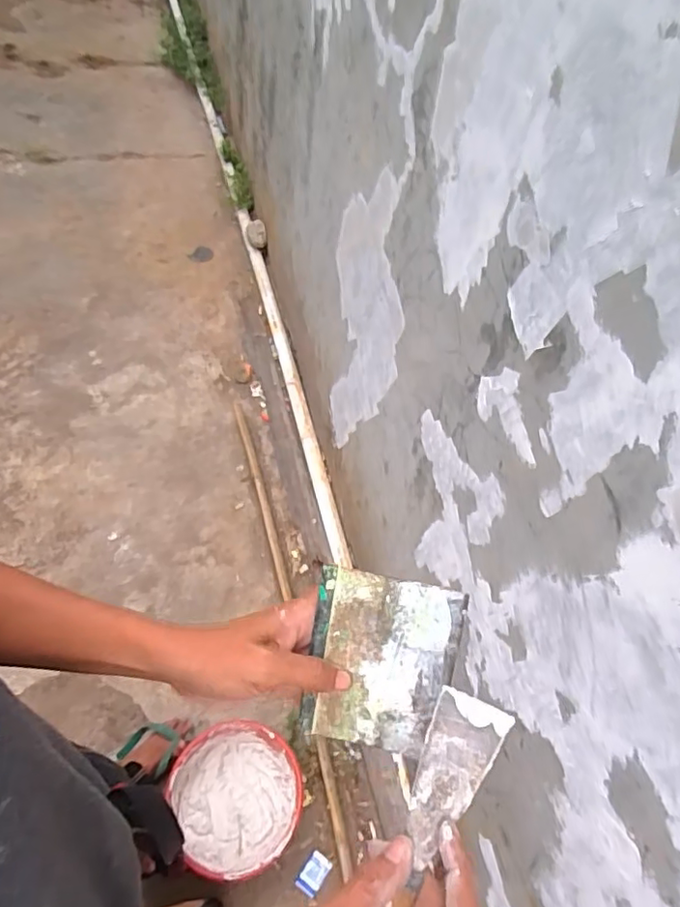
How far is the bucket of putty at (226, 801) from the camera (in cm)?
116.5
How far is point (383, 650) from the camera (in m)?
0.364
